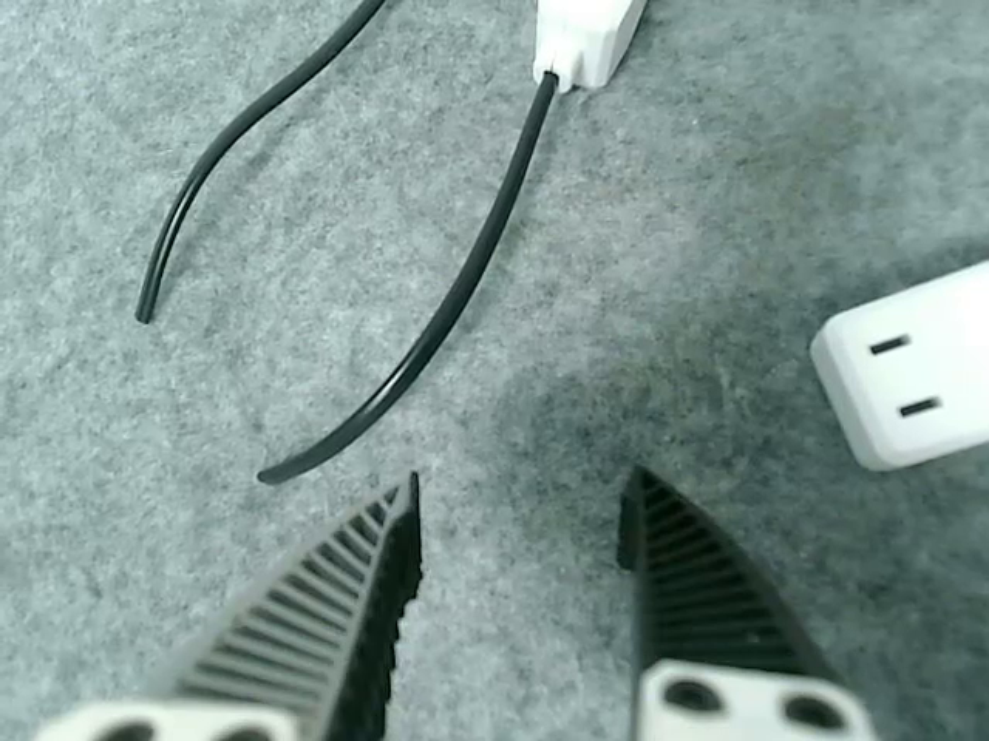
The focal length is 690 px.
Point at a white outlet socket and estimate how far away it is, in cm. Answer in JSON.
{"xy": [904, 388], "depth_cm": 12.4}
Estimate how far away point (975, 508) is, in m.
0.134
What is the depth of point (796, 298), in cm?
15.1
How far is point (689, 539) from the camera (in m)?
0.098
